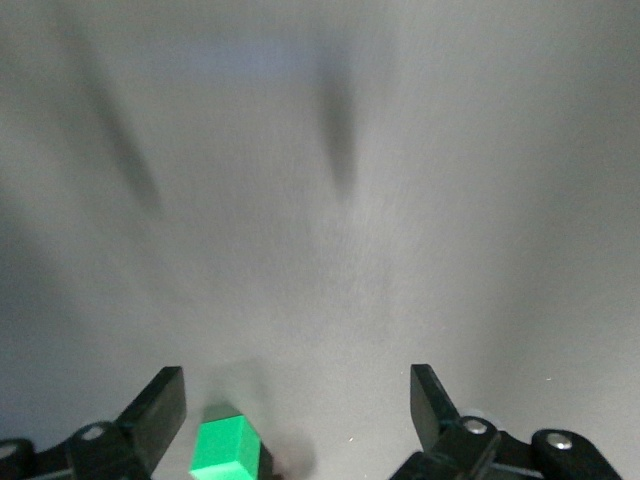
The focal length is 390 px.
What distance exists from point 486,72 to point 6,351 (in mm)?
295

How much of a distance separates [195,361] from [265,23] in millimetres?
194

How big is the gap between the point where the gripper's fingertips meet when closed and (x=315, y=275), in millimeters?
64

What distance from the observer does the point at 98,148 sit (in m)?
0.163

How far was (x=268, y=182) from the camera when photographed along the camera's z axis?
0.580ft

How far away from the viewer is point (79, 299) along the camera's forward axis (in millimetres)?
209

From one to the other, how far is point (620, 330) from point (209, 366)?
0.872 feet

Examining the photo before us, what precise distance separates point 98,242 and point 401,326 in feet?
0.565

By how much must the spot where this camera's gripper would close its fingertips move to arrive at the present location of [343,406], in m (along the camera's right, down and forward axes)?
(0.025, 0.055, 0.114)

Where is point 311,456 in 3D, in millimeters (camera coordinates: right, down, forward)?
(-9, 174, 315)

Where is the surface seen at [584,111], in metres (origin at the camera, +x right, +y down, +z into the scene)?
(0.113, -0.058, 0.166)

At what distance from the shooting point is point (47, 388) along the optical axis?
249 millimetres

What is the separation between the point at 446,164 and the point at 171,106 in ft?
0.397

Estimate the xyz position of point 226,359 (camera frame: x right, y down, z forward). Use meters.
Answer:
(-0.061, 0.072, 0.243)

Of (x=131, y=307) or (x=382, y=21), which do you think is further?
(x=131, y=307)

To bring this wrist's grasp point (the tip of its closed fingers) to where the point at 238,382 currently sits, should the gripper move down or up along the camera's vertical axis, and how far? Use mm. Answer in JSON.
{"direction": "down", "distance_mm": 30}

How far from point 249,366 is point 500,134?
0.639ft

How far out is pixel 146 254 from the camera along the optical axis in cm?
19.5

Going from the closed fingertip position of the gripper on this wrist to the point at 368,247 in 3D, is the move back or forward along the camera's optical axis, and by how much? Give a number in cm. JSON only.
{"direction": "forward", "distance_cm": 3.6}

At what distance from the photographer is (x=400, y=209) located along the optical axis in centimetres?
18.9

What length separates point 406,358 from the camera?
9.92 inches

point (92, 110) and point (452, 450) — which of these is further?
point (92, 110)

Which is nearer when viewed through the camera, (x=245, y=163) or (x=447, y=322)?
(x=245, y=163)

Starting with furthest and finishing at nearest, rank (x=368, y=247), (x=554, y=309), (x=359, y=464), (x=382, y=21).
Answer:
(x=359, y=464)
(x=554, y=309)
(x=368, y=247)
(x=382, y=21)

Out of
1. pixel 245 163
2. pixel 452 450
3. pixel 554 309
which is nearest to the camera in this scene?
pixel 452 450

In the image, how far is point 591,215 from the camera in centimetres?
19.7

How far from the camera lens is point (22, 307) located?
0.688 feet
